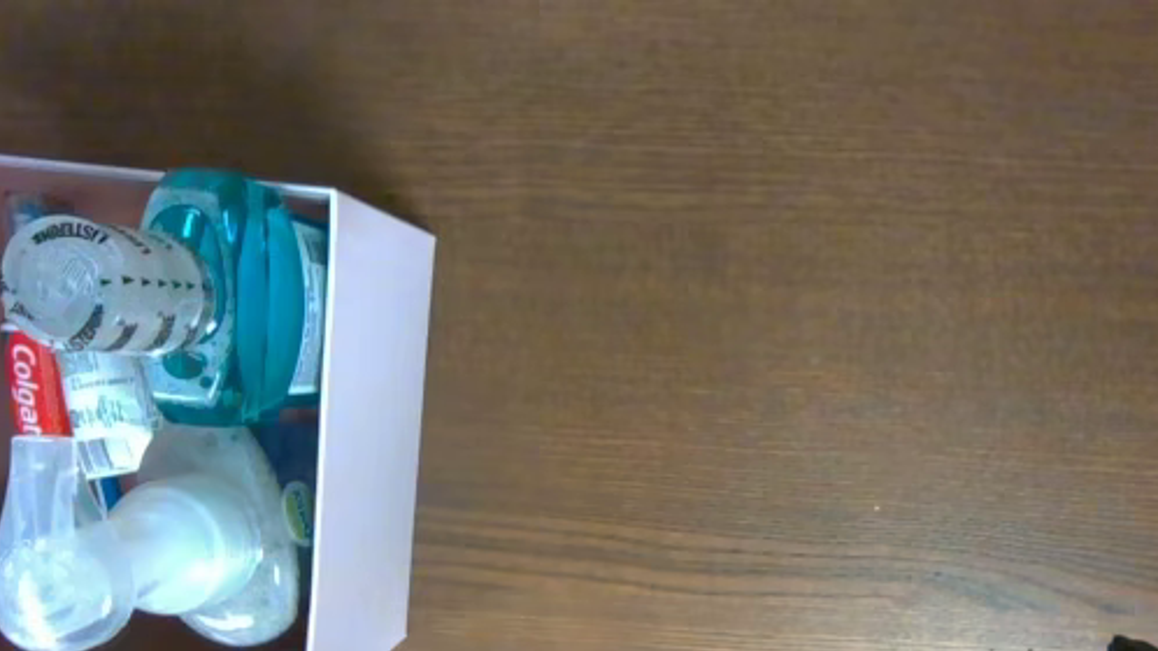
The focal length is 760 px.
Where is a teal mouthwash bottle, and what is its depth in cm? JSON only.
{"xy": [194, 291], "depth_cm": 20.5}
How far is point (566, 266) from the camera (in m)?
0.34
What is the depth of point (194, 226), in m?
0.21
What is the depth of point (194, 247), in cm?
21.3
